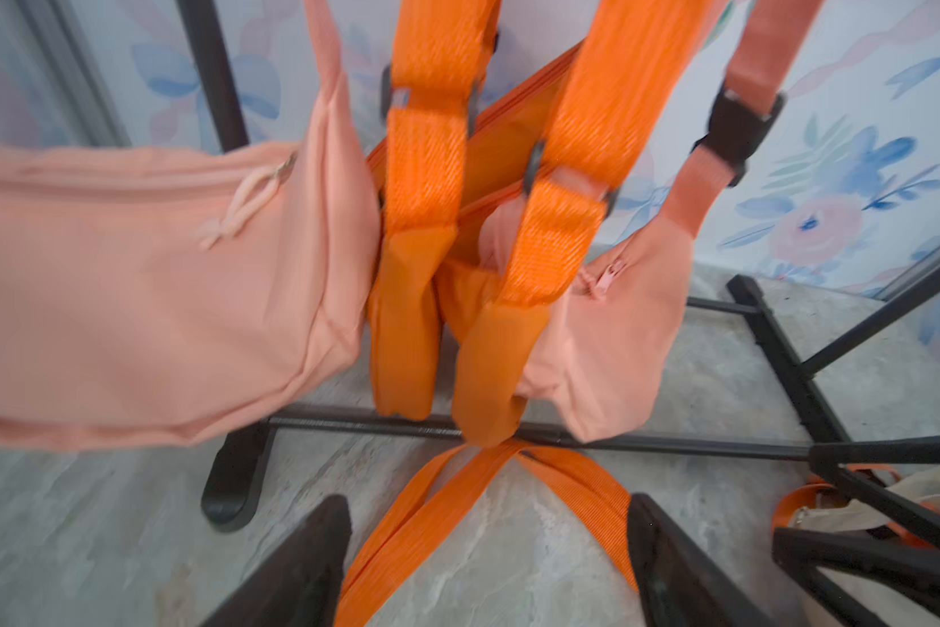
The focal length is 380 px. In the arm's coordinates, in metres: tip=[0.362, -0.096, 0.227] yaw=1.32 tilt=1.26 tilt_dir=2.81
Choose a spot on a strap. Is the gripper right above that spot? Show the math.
Strap: at (416, 526)
Where the gripper would land: (410, 624)
Offset right in the image ~ -0.004 m
Offset up in the image ~ 0.049 m
Image right, in the arm's axes = (cos(yaw), sin(yaw)) = (cos(1.32), sin(1.32)) = (0.248, 0.969)
Image up, in the arm's axes = (-sin(yaw), cos(yaw)) = (-0.969, 0.248)
Move = offset right * image right + offset up * image up = -0.004 * (0.248, 0.969) + 0.049 * (-0.969, 0.248) = (-0.048, 0.008) m
New position = tip + move = (0.362, -0.096) + (-0.048, 0.008) = (0.314, -0.088) m
Length of the move = sqrt((-0.048)**2 + 0.008**2) = 0.049 m
Lined up (within 0.02 m)? 0.049 >= 0.02, so no
